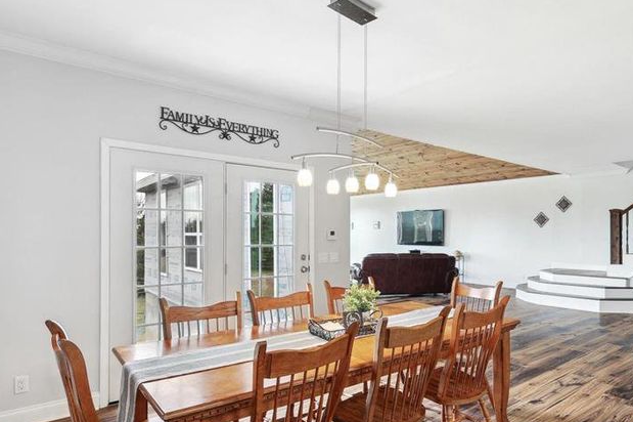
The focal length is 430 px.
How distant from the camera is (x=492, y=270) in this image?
9.70 metres

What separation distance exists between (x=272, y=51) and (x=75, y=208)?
1.86 metres

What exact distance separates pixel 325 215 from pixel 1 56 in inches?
112

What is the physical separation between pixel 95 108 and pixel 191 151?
2.46ft

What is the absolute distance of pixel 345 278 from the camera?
4.81m

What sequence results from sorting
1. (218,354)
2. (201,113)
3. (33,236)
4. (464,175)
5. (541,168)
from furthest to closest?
(464,175), (541,168), (201,113), (33,236), (218,354)

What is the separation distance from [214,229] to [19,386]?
1.74m

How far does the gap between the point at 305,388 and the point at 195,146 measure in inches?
109

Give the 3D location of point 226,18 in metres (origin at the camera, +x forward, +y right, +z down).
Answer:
(2.76, -0.53, -1.16)

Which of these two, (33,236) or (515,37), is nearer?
(515,37)

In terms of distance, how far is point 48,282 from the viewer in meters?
3.32

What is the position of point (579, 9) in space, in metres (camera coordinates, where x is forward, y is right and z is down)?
(2.36, 1.52, -1.16)

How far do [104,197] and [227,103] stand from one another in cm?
134

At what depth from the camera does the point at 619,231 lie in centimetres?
712

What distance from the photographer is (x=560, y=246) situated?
8.47m

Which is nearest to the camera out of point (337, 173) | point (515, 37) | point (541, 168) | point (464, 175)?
point (515, 37)

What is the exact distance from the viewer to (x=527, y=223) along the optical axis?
9105 mm

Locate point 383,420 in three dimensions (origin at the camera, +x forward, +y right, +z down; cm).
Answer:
(202, 33, 102)

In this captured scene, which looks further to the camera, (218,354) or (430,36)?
(430,36)

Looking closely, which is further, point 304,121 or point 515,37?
point 304,121

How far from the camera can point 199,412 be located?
5.34ft

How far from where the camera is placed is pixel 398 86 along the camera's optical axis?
3.73 m

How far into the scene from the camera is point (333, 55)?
10.5ft
